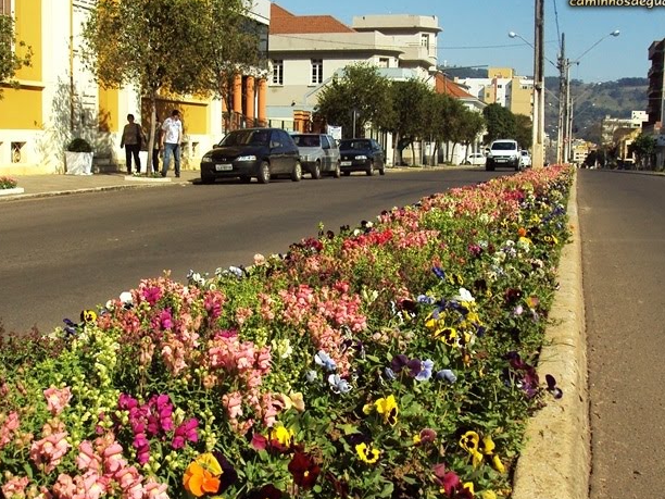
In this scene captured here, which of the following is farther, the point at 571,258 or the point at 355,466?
the point at 571,258

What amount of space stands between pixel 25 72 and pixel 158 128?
7.48 m

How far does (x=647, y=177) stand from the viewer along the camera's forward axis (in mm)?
48872

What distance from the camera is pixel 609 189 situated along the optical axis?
1263 inches

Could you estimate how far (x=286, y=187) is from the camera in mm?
25374

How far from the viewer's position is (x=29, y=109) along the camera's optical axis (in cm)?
2546

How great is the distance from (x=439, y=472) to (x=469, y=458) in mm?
349

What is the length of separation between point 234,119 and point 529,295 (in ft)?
135

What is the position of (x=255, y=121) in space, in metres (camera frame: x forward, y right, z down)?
(49.68, -3.91, -6.54)

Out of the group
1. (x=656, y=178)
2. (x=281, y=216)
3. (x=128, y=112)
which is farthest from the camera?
(x=656, y=178)

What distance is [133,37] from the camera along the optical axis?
82.5 feet

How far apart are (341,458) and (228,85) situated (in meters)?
35.9

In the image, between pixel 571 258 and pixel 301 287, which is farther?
pixel 571 258

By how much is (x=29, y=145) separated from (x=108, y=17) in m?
4.00

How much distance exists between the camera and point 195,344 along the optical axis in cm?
357

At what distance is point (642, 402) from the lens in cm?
546

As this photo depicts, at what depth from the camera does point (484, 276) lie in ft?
20.5

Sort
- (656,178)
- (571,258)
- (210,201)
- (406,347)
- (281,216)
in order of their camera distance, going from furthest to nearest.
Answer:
(656,178) → (210,201) → (281,216) → (571,258) → (406,347)

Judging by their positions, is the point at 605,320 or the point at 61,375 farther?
the point at 605,320

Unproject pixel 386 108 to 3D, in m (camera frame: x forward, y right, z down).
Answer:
(57.47, 3.17, -8.32)

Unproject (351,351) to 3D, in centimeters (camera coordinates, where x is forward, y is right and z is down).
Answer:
(404, 8, 42)

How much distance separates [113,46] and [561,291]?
66.8 ft

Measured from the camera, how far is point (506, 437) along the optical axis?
3794mm
